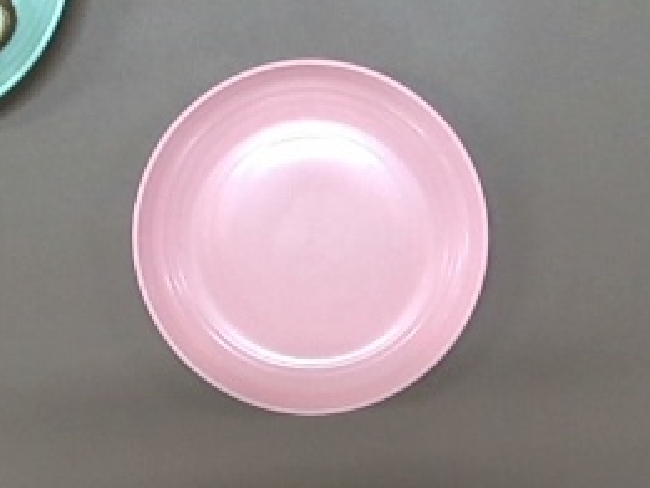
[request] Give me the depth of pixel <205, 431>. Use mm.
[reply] 571 mm
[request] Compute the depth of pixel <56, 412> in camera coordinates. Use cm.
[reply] 57.0 cm
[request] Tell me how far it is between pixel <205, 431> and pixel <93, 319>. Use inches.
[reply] 3.7 in
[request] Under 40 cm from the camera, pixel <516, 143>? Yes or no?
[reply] No
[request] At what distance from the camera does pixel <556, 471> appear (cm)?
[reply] 57.0 cm
